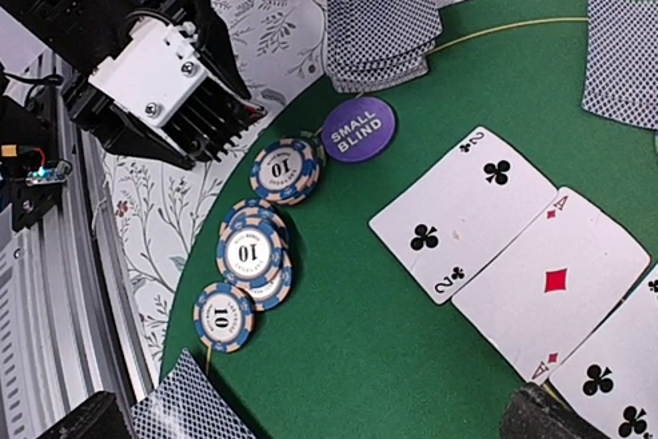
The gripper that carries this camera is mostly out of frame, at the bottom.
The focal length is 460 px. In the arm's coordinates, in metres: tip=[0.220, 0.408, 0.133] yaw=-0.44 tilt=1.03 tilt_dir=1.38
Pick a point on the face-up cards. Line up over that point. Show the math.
Face-up cards: pixel (547, 276)
Spot straight below the gripper: (415, 420)
Gap right in the picture: about 0.072 m
Gap up in the picture: about 0.057 m
Picture right, in the arm's axes = (cos(yaw), sin(yaw)) = (cos(-0.44), sin(-0.44)) = (0.905, -0.426)
Picture up, in the arm's axes = (-sin(yaw), cos(yaw)) = (0.426, 0.905)
Move = gap right * picture right + gap up * picture up = 0.072 * (0.905, -0.426) + 0.057 * (0.426, 0.905) = (0.089, 0.021) m
New position = tip + move = (0.220, 0.408) + (0.089, 0.021) = (0.309, 0.429) m
Distance to move = sqrt(0.089^2 + 0.021^2) = 0.091 m
Lined up before moving (within 0.02 m)? 0.091 >= 0.02, so no
